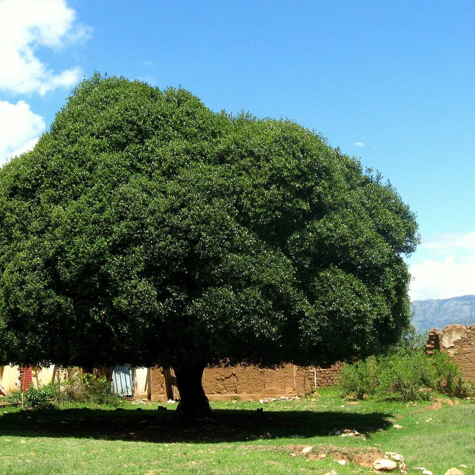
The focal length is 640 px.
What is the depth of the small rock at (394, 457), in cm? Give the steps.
Opposite edges: (384, 453), (404, 460)
Physical size ~ 40.1 cm
Apparent size = sqrt((404 - 384)**2 + (460 - 453)**2) = 21 px
Depth = focal length * physical size / apparent size = 640 * 40.1 / 21 = 1222.1 cm
